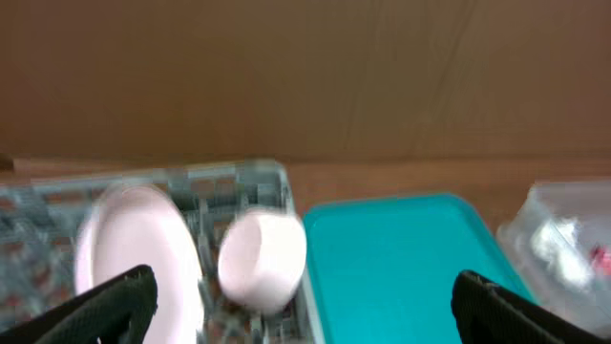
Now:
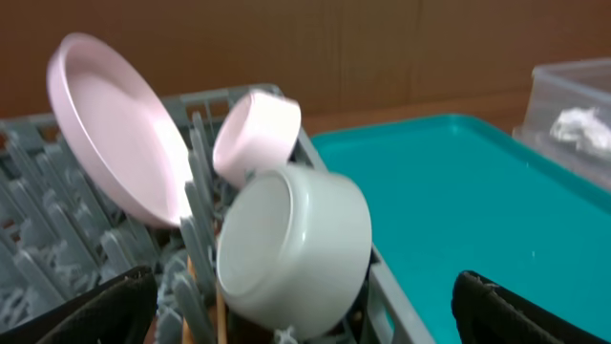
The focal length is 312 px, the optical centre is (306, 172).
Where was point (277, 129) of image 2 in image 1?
[282, 275]
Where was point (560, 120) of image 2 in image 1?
[542, 234]
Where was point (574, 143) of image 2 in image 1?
[546, 263]
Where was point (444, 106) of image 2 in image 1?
[443, 170]
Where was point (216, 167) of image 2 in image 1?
[223, 287]
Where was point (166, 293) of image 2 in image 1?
out of view
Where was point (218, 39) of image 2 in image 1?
[228, 93]
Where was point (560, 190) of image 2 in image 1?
hidden
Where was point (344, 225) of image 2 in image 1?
out of view
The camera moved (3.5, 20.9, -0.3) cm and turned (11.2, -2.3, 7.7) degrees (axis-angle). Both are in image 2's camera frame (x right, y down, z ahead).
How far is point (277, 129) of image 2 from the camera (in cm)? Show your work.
Same point in image 1: (282, 275)
Lens distortion: small
Without the rotation = (282, 275) rotated by (-11.2, 2.3, -7.7) degrees = (313, 350)
Disparity in y = 350 - 129 = 221 px
Pixels from centre = 350 - 172 = 178 px
Depth = (focal length * move down - pixels from centre * move ahead) / disparity = (312 * 20.9 - 178 * (-0.3)) / 221 = (6520.8 - (-53.4)) / 221 = 6574.2 / 221 = 29.7 cm
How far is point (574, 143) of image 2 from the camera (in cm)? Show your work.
Same point in image 1: (546, 263)
Lens distortion: small
Without the rotation = (546, 263) rotated by (-11.2, 2.3, -7.7) degrees = (601, 300)
Disparity in y = 300 - 143 = 157 px
Pixels from centre = 300 - 172 = 128 px
Depth = (focal length * move down - pixels from centre * move ahead) / disparity = (312 * 20.9 - 128 * (-0.3)) / 157 = (6520.8 - (-38.4)) / 157 = 6559.2 / 157 = 41.8 cm
